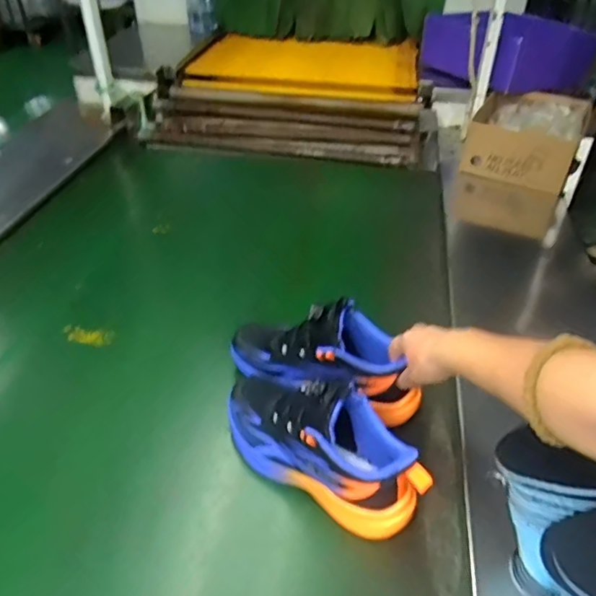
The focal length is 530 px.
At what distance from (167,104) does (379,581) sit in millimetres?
1364

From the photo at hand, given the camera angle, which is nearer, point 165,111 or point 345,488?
point 345,488

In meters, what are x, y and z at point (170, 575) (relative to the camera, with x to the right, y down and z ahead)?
(-0.132, 0.287, 0.550)

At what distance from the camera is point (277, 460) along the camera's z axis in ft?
1.875

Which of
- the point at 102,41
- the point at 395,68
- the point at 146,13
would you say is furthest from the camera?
the point at 146,13

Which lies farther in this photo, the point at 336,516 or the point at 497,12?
the point at 497,12

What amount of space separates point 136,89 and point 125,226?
38.5 cm

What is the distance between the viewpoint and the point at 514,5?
178.6 cm

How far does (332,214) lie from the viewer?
114.4 centimetres

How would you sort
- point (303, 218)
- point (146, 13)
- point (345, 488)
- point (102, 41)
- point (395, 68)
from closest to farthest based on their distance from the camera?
point (345, 488) → point (303, 218) → point (102, 41) → point (395, 68) → point (146, 13)

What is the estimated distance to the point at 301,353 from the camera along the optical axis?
0.625 metres

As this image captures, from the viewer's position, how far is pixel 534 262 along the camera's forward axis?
46.64 inches

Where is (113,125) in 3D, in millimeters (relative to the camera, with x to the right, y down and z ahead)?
(-486, -455, 1404)

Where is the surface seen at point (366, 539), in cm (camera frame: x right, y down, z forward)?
(6.8, 24.1, 53.3)

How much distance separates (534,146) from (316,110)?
61.0 cm

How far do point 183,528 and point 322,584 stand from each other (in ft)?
0.535

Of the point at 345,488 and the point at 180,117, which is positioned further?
the point at 180,117

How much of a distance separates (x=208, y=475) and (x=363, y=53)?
144.7 cm

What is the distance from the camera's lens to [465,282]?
4.203ft

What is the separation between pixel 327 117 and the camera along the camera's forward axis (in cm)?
143.2

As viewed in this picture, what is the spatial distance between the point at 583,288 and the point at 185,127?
107.1cm

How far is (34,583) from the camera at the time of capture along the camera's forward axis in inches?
20.83

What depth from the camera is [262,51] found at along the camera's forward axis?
1862mm
